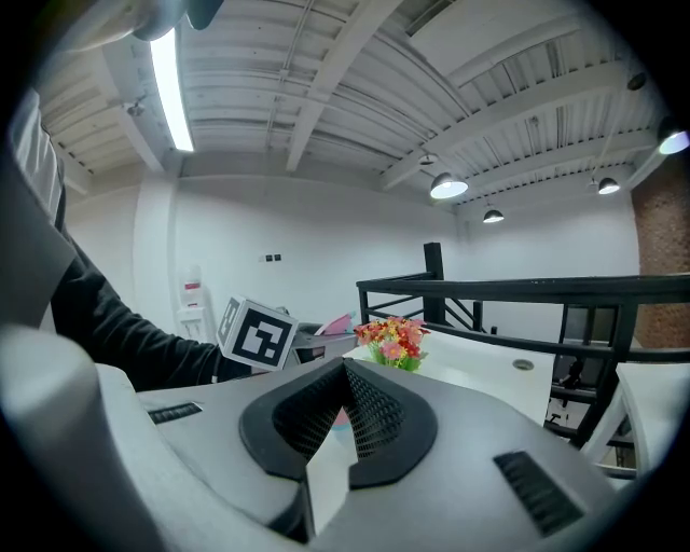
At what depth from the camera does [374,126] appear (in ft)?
5.724

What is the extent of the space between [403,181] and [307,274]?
2.793m

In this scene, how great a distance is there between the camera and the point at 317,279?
2418 millimetres

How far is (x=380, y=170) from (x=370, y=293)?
2315 mm

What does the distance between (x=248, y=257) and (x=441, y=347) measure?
7.541ft

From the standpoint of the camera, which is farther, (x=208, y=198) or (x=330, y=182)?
(x=330, y=182)

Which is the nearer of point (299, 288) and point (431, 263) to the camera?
point (431, 263)

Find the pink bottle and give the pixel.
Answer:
[336, 322]

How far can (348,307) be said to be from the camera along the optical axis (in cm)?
264.3

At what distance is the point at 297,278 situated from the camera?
2298mm

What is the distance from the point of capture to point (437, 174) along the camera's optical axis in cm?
278.5

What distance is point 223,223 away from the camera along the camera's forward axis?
1.869m

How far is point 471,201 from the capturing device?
3.766 meters

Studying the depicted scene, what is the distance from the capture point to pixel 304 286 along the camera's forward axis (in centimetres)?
234.2

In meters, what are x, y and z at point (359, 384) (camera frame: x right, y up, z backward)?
(0.009, -0.067, -0.087)

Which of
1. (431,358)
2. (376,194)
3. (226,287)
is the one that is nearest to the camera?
(431,358)

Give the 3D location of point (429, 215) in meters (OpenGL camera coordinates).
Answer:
(2.023, 1.417, -3.522)

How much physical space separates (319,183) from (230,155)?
1.465 meters
